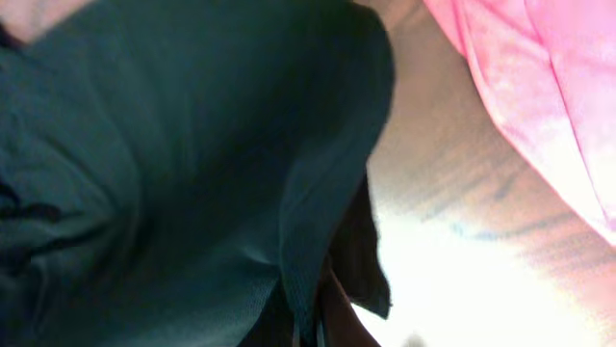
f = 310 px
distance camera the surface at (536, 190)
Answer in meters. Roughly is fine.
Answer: 0.28 meters
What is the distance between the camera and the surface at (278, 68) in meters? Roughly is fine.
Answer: 0.29 meters
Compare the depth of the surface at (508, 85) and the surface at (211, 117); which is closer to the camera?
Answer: the surface at (508, 85)
